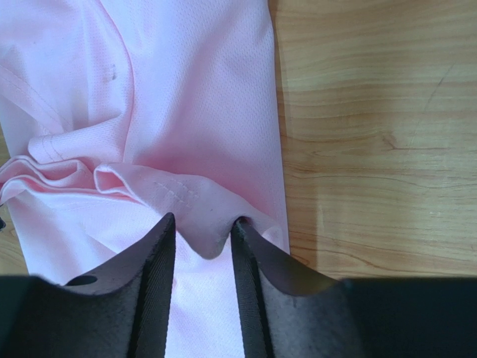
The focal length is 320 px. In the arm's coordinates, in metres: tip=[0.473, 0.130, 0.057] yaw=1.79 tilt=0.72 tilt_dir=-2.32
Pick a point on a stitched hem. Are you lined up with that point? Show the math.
Stitched hem: pixel (180, 192)
Where the gripper would land if lowered vertically: (204, 214)
Error right in the picture ≈ -0.016 m
Error up in the picture ≈ 0.008 m
Picture right, in the arm's axes = (cos(yaw), sin(yaw)) = (cos(1.79), sin(1.79)) = (-0.217, 0.976)
Picture up, in the arm's axes = (-sin(yaw), cos(yaw)) = (-0.976, -0.217)
Move = error right × picture right + error up × picture up = -0.016 × (-0.217, 0.976) + 0.008 × (-0.976, -0.217) = (-0.004, -0.017) m
New position = tip + move = (0.473, 0.130) + (-0.004, -0.017) = (0.469, 0.113) m
Distance to move = √((-0.004)² + (-0.017)²) = 0.017 m
Lined up (within 0.02 m)? 0.017 < 0.02, so yes
